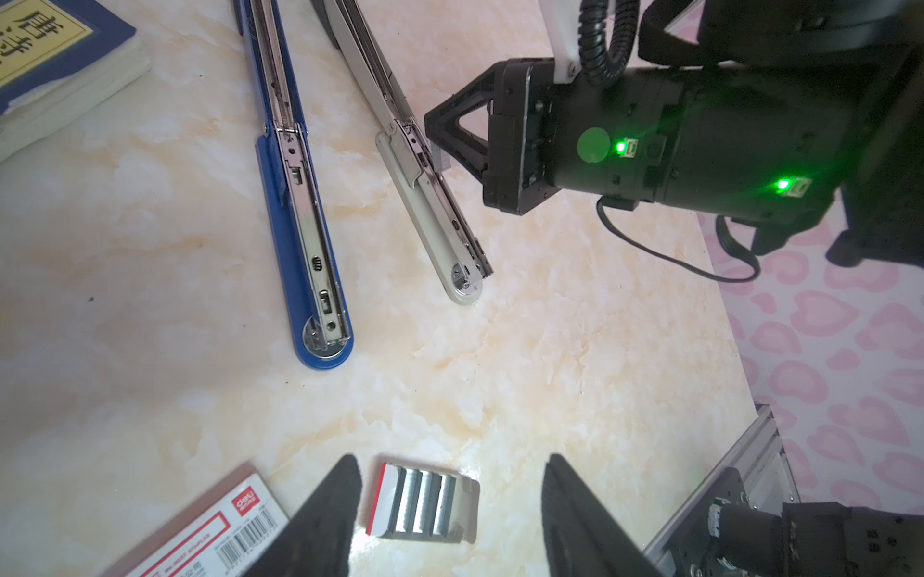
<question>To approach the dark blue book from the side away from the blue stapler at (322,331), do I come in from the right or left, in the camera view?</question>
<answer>Left.</answer>
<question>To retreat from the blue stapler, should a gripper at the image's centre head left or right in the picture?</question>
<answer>Right.</answer>
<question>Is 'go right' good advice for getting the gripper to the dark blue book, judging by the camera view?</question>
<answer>No.</answer>
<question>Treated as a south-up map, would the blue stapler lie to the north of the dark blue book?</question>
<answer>Yes.</answer>
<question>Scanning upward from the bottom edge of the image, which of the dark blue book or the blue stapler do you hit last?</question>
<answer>The dark blue book.</answer>
